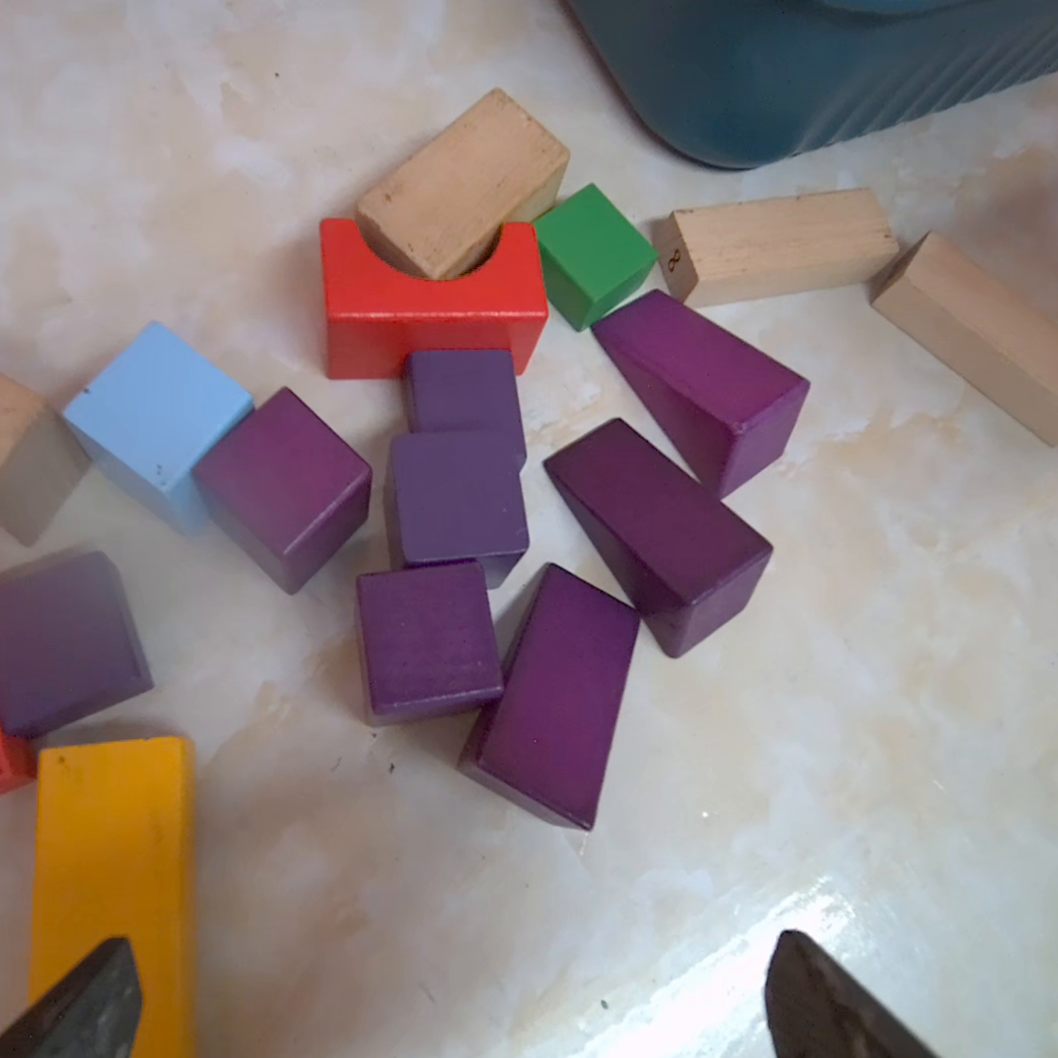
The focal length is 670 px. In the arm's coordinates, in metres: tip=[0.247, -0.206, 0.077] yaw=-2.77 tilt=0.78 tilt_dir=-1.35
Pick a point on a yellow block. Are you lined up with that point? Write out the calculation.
Yellow block: pixel (114, 791)
Spot straight below the gripper: (403, 899)
Gap right in the image ≈ -0.063 m
Gap up in the image ≈ 0.023 m
Image right, in the arm's axes = (cos(yaw), sin(yaw)) = (cos(-2.77), sin(-2.77)) = (-0.932, -0.363)
Image up, in the arm's axes = (-sin(yaw), cos(yaw)) = (0.363, -0.932)
Move = gap right · image right + gap up · image up = -0.063 · (-0.932, -0.363) + 0.023 · (0.363, -0.932) = (0.067, 0.001) m
New position = tip + move = (0.247, -0.206) + (0.067, 0.001) = (0.314, -0.205) m
Distance to move = √(0.067² + 0.001²) = 0.067 m
Lined up (within 0.02 m)? 0.067 ≥ 0.02, so no
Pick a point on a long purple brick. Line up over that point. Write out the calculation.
Long purple brick: pixel (719, 392)
Spot straight below the gripper: (403, 899)
Gap right in the image ≈ 0.085 m
Gap up in the image ≈ 0.122 m
Image right, in the arm's axes = (cos(yaw), sin(yaw)) = (cos(-2.77), sin(-2.77)) = (-0.932, -0.363)
Image up, in the arm's axes = (-sin(yaw), cos(yaw)) = (0.363, -0.932)
Move = gap right · image right + gap up · image up = 0.085 · (-0.932, -0.363) + 0.122 · (0.363, -0.932) = (-0.035, -0.145) m
New position = tip + move = (0.247, -0.206) + (-0.035, -0.145) = (0.212, -0.351) m
Distance to move = √((-0.035)² + (-0.145)²) = 0.149 m
Lined up already (within 0.02 m)? 0.149 ≥ 0.02, so no
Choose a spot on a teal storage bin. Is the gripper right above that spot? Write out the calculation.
Teal storage bin: pixel (752, 81)
Spot straight below the gripper: (403, 899)
Gap right in the image ≈ 0.097 m
Gap up in the image ≈ 0.210 m
Image right, in the arm's axes = (cos(yaw), sin(yaw)) = (cos(-2.77), sin(-2.77)) = (-0.932, -0.363)
Image up, in the arm's axes = (-sin(yaw), cos(yaw)) = (0.363, -0.932)
Move = gap right · image right + gap up · image up = 0.097 · (-0.932, -0.363) + 0.210 · (0.363, -0.932) = (-0.014, -0.231) m
New position = tip + move = (0.247, -0.206) + (-0.014, -0.231) = (0.233, -0.437) m
Distance to move = √((-0.014)² + (-0.231)²) = 0.231 m
Lined up (within 0.02 m)? 0.231 ≥ 0.02, so no
